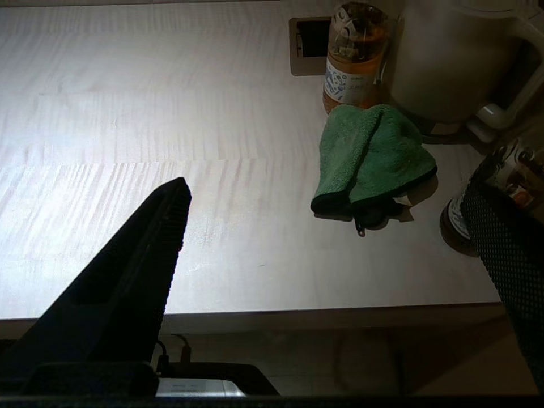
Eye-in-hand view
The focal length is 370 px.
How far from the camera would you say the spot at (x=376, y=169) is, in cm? 40.8 centimetres
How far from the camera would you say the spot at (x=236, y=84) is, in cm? 55.8 centimetres
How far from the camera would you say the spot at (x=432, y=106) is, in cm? 42.7 centimetres
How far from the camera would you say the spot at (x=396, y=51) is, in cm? 42.6 centimetres
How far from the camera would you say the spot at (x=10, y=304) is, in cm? 42.6 centimetres
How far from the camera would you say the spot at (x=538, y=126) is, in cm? 25.8 centimetres
